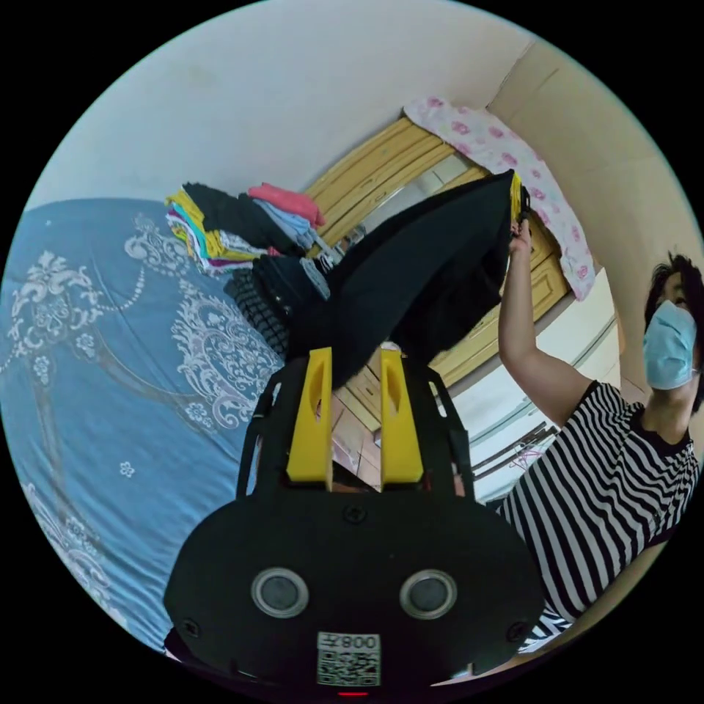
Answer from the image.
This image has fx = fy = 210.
> What's the distance from my viewpoint to the point at (224, 200) (m)?
0.74
> Is the distance from the camera to the point at (448, 366) smaller than the distance from the camera to the point at (353, 203)? Yes or no?
no
> Who's farther from the camera here, the point at (265, 239) or the point at (478, 357)?
point at (478, 357)
> Please identify which of the point at (283, 252) and the point at (527, 415) is nearest the camera.
point at (283, 252)
